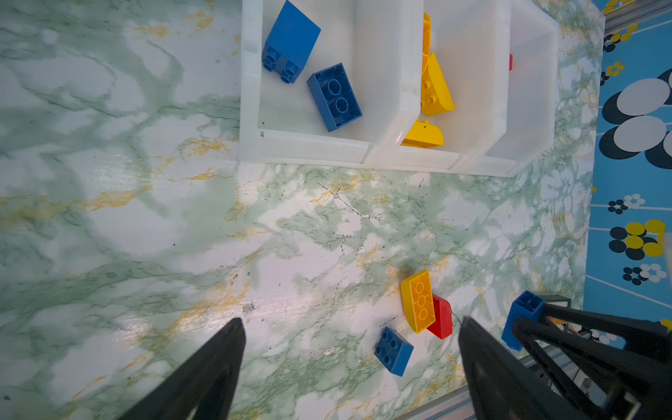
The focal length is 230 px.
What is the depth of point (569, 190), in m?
0.502
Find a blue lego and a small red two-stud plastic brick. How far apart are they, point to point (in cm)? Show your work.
Blue lego: at (330, 86), depth ≈ 22.1 cm
Small red two-stud plastic brick: at (439, 328), depth ≈ 28.7 cm
Gap across the image ≈ 27.9 cm
Depth gap = 28.7 − 22.1 = 6.6 cm
Straight-line distance = √(gap across the image² + depth gap²) = √(27.9² + 6.6²) = 28.7 cm
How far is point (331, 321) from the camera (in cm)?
25.0
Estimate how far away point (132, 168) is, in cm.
17.0
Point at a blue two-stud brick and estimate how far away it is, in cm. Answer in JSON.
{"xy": [393, 349], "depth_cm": 25.7}
